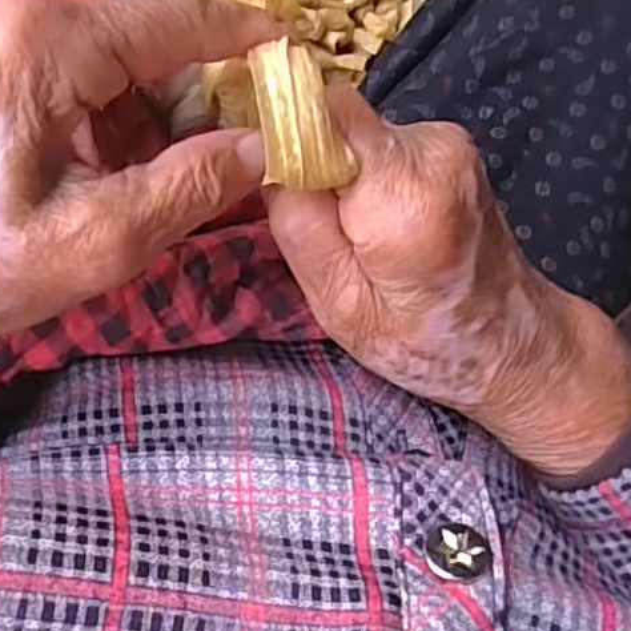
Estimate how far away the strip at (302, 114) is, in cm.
19.1
